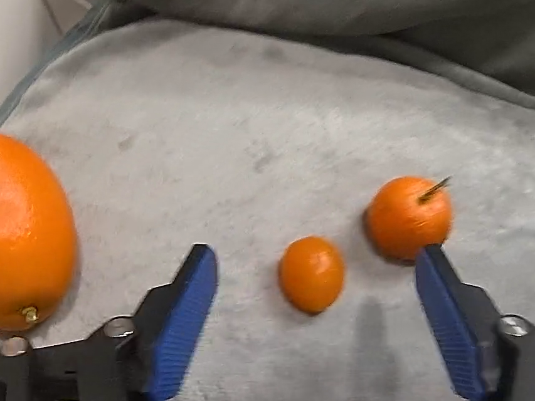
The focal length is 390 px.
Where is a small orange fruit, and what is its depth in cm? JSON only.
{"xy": [409, 216], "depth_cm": 15.3}
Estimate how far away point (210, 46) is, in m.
0.24
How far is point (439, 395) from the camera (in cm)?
12.3
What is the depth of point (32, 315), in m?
0.09
